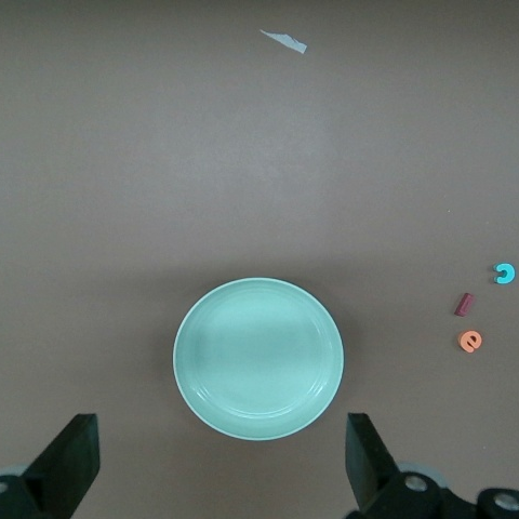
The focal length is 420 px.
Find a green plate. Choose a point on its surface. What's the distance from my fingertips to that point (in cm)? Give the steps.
Where the fingertips would meet: pixel (223, 422), depth: about 16.4 cm
Green plate: pixel (260, 345), depth: about 50.2 cm
Ahead = object depth - fingertip depth = 50.2 - 16.4 = 33.8 cm
Right of the fingertips: about 2.3 cm
Down from the fingertips: about 3.5 cm
Distance = sqrt(ahead^2 + right^2 + down^2) = sqrt(33.8^2 + 2.3^2 + 3.5^2) = 34.1 cm
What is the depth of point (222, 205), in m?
0.485
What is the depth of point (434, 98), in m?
0.469
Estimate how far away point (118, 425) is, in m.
0.521
